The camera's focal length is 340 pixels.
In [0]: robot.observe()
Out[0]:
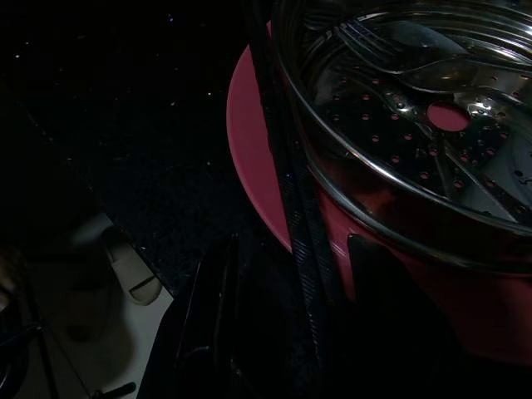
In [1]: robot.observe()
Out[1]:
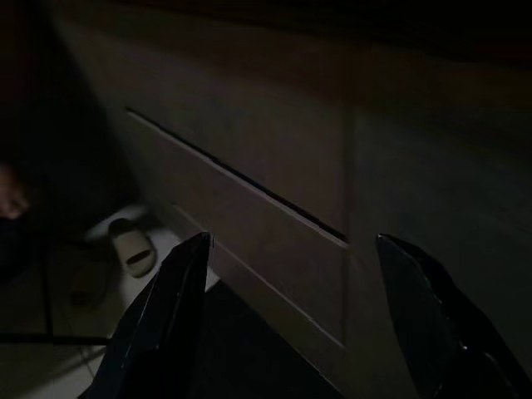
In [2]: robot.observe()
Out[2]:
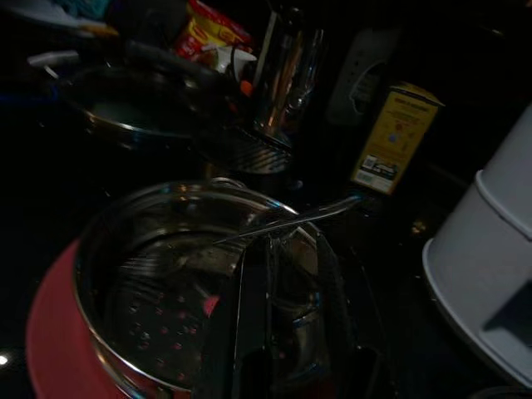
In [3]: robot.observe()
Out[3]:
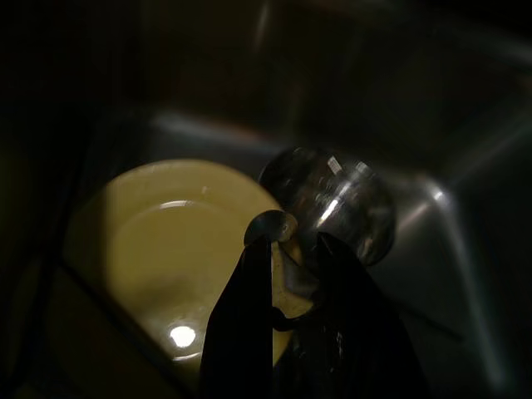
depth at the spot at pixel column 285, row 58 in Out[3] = 32.6 centimetres
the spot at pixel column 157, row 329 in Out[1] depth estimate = 6.9 centimetres
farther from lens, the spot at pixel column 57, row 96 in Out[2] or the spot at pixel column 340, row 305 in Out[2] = The spot at pixel column 57, row 96 in Out[2]
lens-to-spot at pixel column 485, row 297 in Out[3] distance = 36.1 centimetres
